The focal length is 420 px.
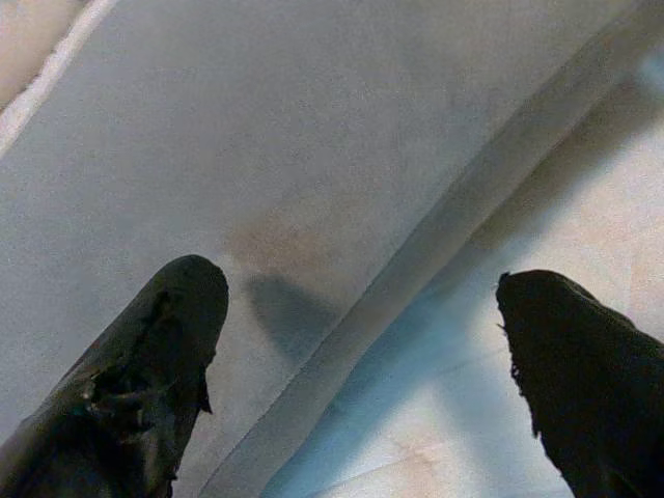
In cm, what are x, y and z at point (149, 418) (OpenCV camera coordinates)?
(-2.7, 2.5, 6.2)

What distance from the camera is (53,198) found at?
145 millimetres

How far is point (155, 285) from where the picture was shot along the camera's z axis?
0.271 ft

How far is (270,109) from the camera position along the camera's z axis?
0.409 ft

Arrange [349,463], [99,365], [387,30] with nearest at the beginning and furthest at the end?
[99,365] < [387,30] < [349,463]

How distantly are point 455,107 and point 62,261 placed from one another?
13.6 centimetres

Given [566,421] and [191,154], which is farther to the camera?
[191,154]

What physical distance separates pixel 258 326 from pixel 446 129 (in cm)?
7.9

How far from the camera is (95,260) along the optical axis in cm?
14.0

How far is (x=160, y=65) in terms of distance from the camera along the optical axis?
0.138 meters

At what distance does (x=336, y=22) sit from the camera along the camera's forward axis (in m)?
0.121

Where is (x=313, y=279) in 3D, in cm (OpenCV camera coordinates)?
(-0.5, 1.0, 12.4)

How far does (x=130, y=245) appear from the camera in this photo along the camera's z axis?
0.137 m

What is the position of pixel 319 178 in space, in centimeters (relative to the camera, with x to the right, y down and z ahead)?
(-0.4, -1.9, 12.3)

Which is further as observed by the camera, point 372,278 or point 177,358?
point 372,278

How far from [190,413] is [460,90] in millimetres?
106

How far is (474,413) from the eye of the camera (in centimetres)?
18.9

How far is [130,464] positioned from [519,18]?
13.6 centimetres

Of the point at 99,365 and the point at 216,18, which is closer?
the point at 99,365

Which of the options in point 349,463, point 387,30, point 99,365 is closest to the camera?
point 99,365

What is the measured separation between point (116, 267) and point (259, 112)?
0.069 meters

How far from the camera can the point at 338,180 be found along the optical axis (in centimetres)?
12.2

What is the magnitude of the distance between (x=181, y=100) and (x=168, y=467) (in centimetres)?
10.7
